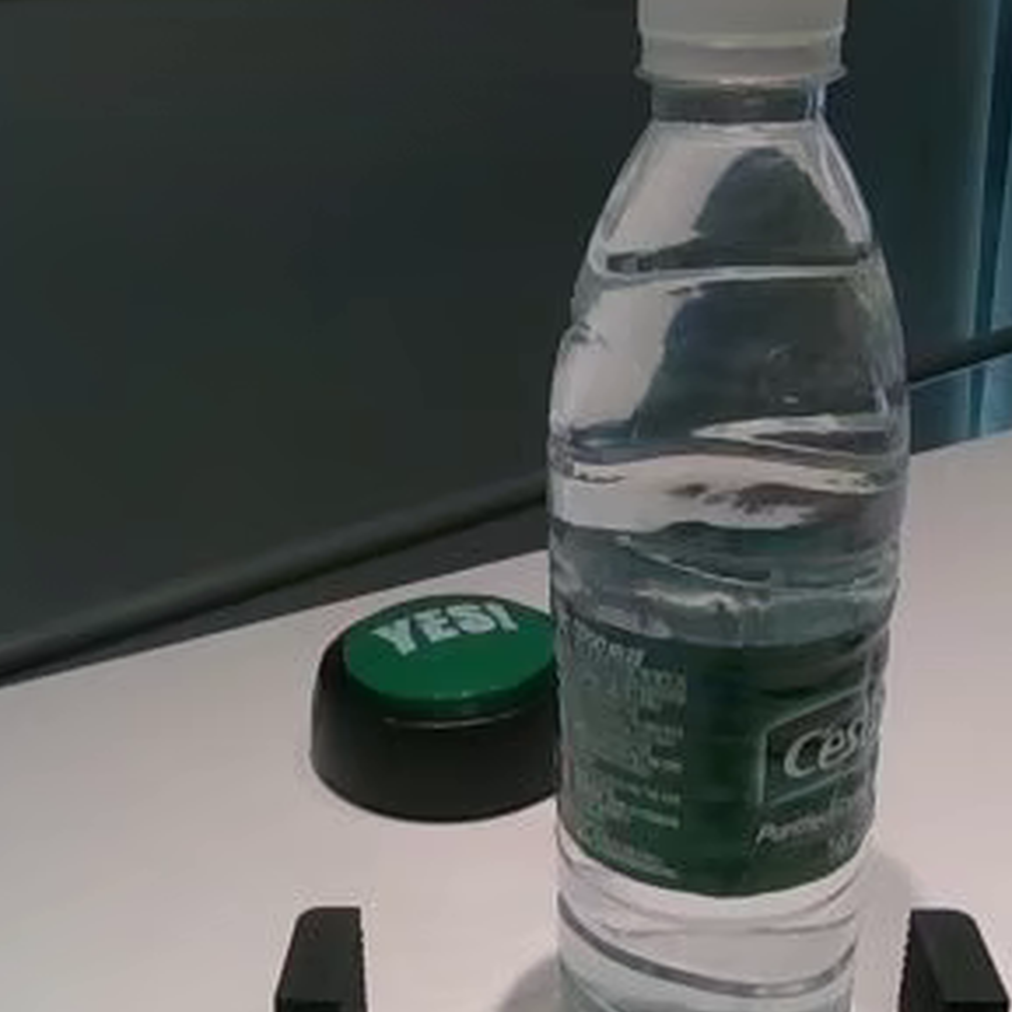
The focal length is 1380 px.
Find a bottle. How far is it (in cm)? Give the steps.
Location: (733, 383)
Endpoints: (551, 542), (898, 542)
Span in the image = 898 - 551 = 347 px
Actual span ≈ 5.8 cm
Depth = focal length * actual span / span in the image = 1380 * 5.8 / 347 = 23.1 cm
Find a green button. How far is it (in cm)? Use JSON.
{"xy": [446, 656], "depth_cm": 38.0}
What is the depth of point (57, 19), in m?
0.758
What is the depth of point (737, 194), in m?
0.206
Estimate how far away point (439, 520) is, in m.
0.879
